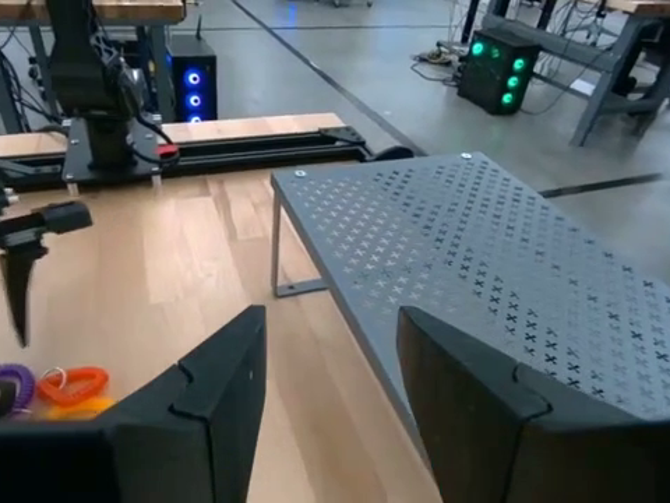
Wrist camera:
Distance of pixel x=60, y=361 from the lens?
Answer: 36.6 cm
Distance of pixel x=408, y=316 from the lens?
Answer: 10.1 cm
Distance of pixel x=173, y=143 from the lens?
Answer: 64.9 cm
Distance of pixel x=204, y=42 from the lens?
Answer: 241.2 cm
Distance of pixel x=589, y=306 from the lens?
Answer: 29.7 cm
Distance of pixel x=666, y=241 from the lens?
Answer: 221.3 cm
